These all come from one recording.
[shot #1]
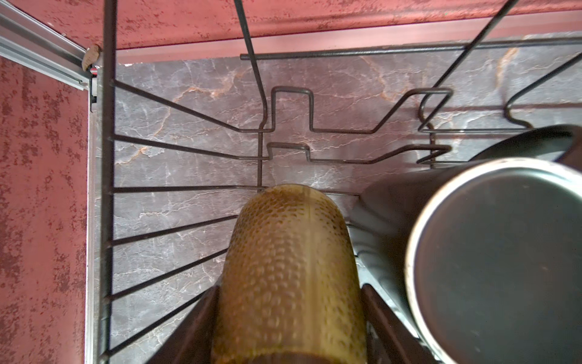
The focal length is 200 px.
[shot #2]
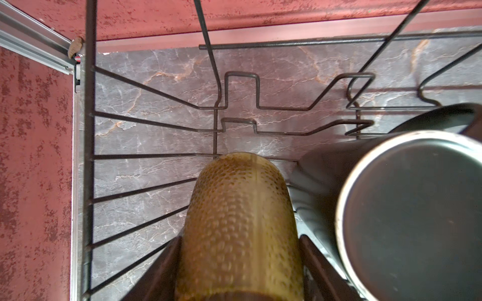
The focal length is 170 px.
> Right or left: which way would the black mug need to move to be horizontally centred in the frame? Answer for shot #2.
left
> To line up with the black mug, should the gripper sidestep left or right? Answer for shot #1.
right
